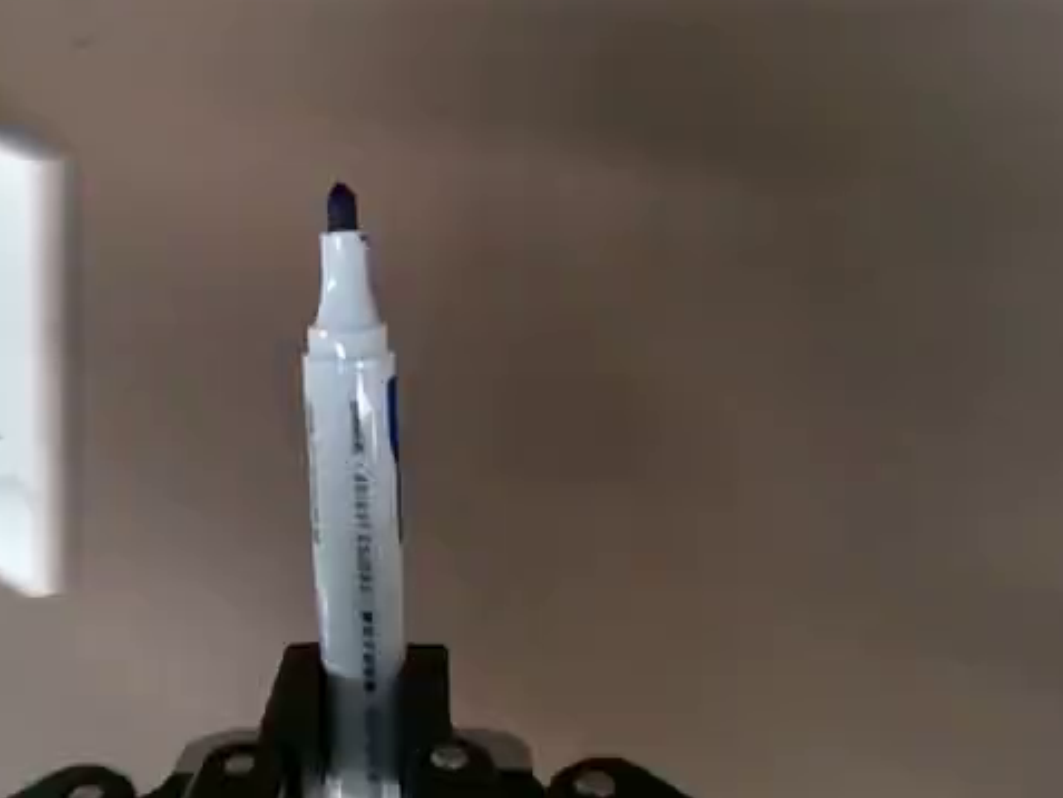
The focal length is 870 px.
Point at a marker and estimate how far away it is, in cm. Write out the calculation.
Pixel: (350, 368)
Edges: (315, 548), (400, 544)
Size in the image = sqrt((400 - 315)**2 + (548 - 544)**2) = 85 px
Physical size ~ 1.3 cm
Depth = focal length * physical size / size in the image = 870 * 1.3 / 85 = 13.3 cm
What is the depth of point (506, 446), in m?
0.25
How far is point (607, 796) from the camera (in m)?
0.10
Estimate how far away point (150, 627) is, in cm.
37.0
